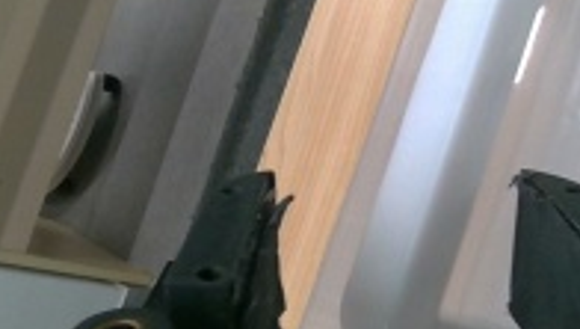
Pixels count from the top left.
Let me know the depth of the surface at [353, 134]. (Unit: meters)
Looks like 0.455 m.
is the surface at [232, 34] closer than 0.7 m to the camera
no
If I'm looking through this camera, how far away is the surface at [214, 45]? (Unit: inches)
About 64.4 in from the camera.
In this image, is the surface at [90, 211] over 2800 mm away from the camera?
no
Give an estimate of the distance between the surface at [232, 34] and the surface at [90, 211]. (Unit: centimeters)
My estimate is 65.1 cm.
